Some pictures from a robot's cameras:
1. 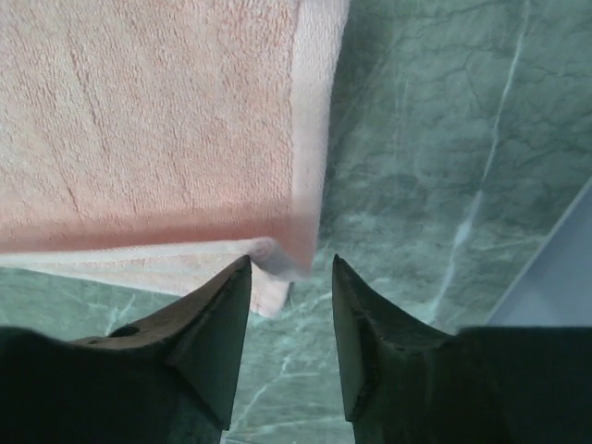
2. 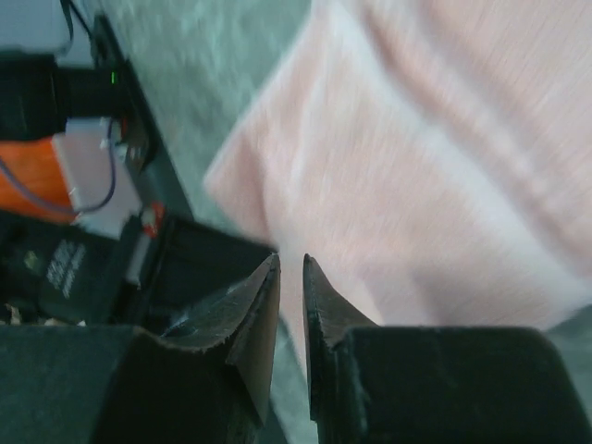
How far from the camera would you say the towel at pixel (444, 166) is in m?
Depth: 0.170 m.
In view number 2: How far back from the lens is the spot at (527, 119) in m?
It's roughly 0.141 m from the lens.
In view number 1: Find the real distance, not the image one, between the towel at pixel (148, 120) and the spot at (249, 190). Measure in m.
approx 0.051 m
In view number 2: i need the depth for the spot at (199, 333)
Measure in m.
The depth is 0.073 m.
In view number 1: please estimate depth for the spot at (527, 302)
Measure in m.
Approximately 0.206 m.
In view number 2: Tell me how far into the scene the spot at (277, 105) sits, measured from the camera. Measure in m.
Approximately 0.249 m.
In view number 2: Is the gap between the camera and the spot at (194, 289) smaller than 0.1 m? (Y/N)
N
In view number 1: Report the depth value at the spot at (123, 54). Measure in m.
Close to 0.134 m.
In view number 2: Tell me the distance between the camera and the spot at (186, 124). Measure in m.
Estimated at 0.356 m.
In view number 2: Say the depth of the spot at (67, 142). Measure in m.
It's roughly 0.782 m from the lens.
